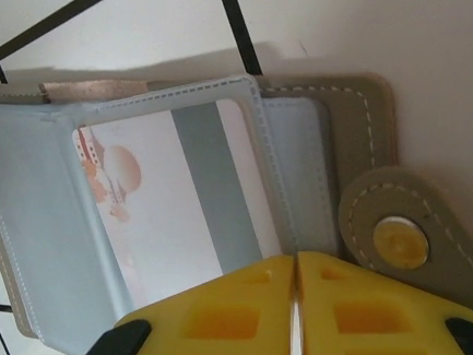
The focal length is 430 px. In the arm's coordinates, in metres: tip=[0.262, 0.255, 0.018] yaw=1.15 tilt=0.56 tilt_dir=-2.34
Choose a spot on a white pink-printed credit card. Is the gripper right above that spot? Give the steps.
White pink-printed credit card: pixel (146, 199)
Spot straight below the gripper: (314, 257)
Error right in the image ≈ -0.042 m
Error up in the image ≈ 0.009 m
Image right, in the arm's axes = (cos(yaw), sin(yaw)) = (cos(1.15), sin(1.15)) = (0.408, 0.913)
Image up, in the arm's axes = (-sin(yaw), cos(yaw)) = (-0.913, 0.408)
Move = error right · image right + error up · image up = -0.042 · (0.408, 0.913) + 0.009 · (-0.913, 0.408) = (-0.025, -0.035) m
Goal = tip + move = (0.262, 0.255) + (-0.025, -0.035) = (0.237, 0.220) m
Distance to move = √((-0.025)² + (-0.035)²) = 0.043 m
Lined up (within 0.02 m)? 0.043 ≥ 0.02, so no
